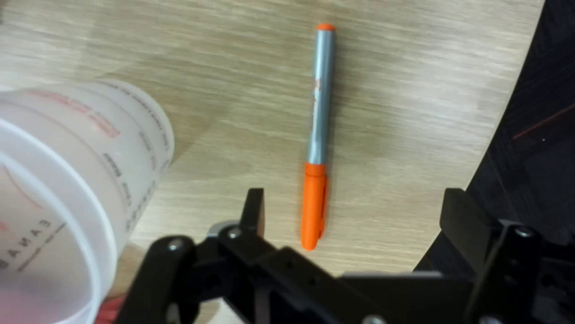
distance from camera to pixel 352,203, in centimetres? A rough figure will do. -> 22 cm
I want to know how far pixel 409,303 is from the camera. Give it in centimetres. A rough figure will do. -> 9 cm
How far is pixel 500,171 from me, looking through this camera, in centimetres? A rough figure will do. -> 104 cm
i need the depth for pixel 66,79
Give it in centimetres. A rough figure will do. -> 18 cm
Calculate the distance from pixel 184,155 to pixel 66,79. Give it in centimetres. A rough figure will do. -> 7 cm
